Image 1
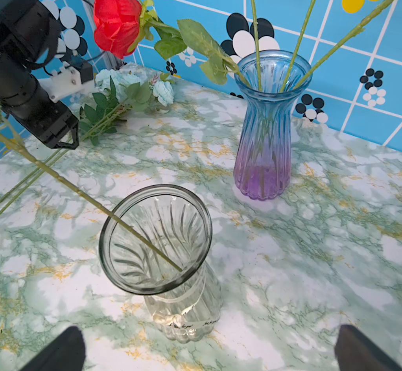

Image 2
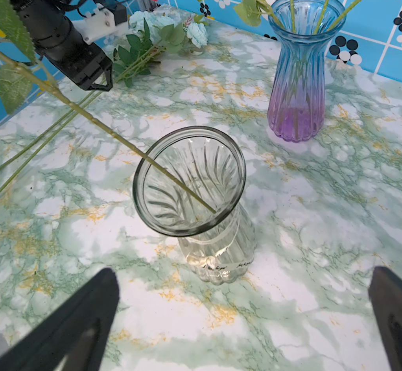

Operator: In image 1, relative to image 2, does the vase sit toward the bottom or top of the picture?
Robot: bottom
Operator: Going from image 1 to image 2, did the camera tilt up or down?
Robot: down
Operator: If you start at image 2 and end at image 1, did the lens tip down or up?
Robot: up
